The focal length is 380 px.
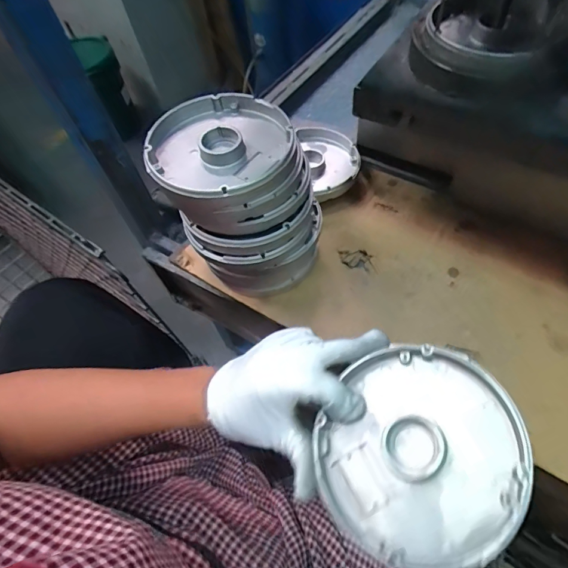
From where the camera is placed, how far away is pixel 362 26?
3.493 feet

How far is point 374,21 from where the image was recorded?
3.556 feet

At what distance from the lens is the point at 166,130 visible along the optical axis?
404mm

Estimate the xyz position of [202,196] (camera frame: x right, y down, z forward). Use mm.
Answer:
(-69, -75, 342)

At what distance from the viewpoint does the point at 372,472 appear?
266 mm

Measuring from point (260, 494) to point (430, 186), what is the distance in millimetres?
475

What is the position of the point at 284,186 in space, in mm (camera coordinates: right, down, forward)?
(2, -91, 363)

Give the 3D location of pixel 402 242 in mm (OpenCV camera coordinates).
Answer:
(161, -55, 505)

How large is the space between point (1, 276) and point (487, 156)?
1311mm

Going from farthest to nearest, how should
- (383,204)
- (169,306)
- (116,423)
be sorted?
(169,306)
(383,204)
(116,423)

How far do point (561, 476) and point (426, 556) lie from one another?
20.4cm

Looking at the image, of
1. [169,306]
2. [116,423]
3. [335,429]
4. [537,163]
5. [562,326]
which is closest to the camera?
[335,429]

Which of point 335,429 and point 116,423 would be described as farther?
point 116,423

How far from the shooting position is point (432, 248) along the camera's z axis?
1.630ft

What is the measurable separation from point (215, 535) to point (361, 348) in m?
0.25

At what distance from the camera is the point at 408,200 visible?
54.1 cm

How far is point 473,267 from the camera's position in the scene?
0.48 meters

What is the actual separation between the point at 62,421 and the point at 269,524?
244 millimetres

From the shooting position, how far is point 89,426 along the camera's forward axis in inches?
13.07

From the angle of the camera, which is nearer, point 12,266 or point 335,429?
point 335,429

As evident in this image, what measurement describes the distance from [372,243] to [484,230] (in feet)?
0.51

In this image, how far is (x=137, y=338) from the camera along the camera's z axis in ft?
1.71

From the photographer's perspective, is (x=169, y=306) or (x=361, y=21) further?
(x=361, y=21)
